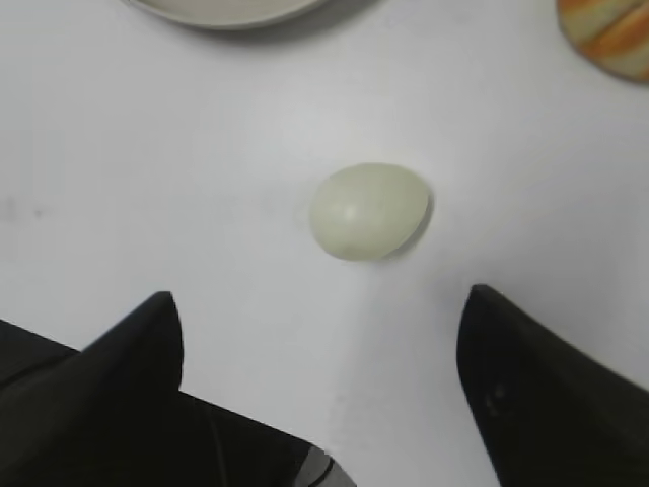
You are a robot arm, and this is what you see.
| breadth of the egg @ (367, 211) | 0.060 meters |
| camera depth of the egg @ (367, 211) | 0.233 meters |
